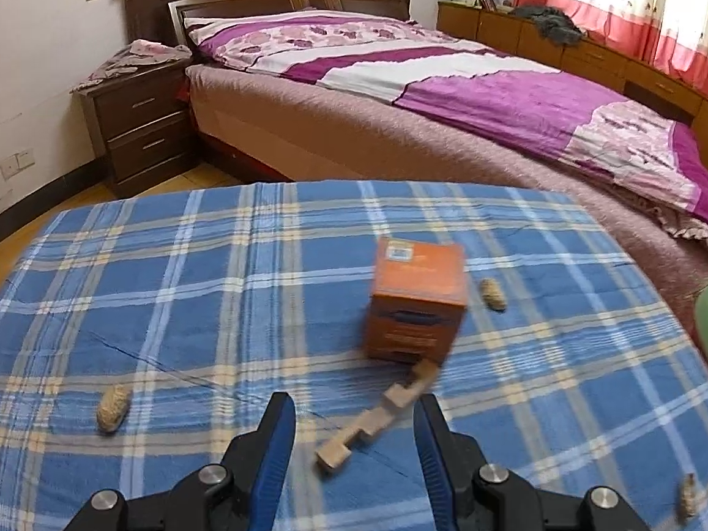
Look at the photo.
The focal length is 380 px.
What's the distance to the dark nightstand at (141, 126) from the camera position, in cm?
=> 120 cm
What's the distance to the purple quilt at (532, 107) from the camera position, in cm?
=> 73 cm
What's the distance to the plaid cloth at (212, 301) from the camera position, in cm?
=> 22 cm
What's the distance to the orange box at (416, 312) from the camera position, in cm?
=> 17 cm
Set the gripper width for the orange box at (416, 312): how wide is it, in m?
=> 0.04 m
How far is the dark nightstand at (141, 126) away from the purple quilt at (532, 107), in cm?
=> 138 cm
